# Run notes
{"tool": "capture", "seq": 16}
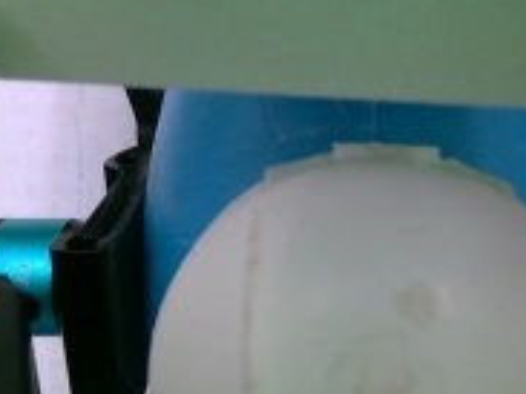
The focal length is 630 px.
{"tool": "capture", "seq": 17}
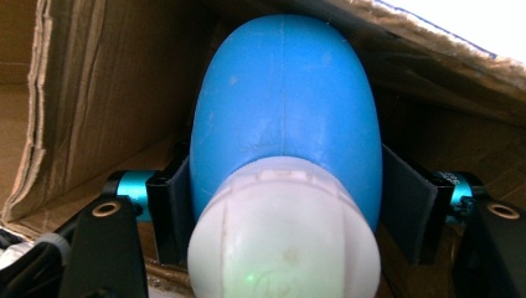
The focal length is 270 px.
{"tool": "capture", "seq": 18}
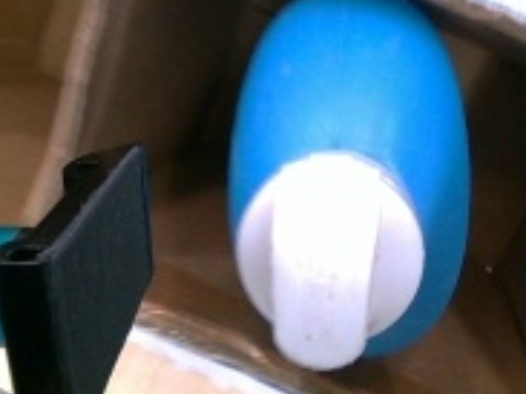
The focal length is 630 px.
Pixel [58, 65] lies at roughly 0.303 m from the camera.
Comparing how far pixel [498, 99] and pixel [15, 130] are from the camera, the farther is pixel [498, 99].
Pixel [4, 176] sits 0.198 m from the camera.
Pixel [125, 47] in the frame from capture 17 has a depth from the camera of 0.113 m.
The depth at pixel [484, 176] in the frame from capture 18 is 0.286 m.
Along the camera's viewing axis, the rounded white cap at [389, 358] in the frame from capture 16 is 0.055 m out.
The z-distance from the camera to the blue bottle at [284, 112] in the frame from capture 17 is 0.068 m.
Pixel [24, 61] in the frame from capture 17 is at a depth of 0.167 m.
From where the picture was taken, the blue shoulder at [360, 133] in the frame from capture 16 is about 0.075 m away.
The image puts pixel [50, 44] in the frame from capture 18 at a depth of 0.300 m.
